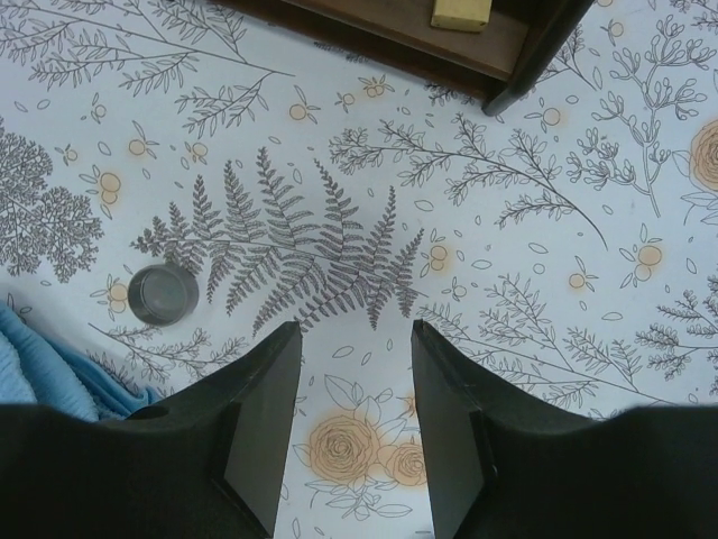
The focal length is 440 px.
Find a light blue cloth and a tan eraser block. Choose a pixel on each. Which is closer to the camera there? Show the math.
Light blue cloth: at (40, 373), depth ~ 22.0 cm
Tan eraser block: at (467, 16), depth ~ 17.3 cm
Compare the depths: 17.3 < 22.0
Closer to the camera: tan eraser block
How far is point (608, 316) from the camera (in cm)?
24.5
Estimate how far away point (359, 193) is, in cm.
23.7
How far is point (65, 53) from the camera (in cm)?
22.8
